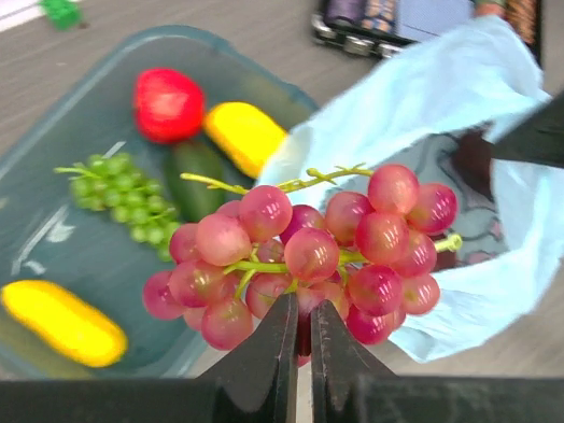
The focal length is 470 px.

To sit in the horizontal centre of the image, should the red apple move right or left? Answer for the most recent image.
Right

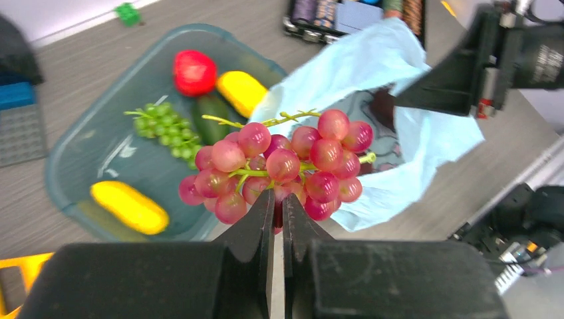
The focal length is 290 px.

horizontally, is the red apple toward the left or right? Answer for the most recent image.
Left

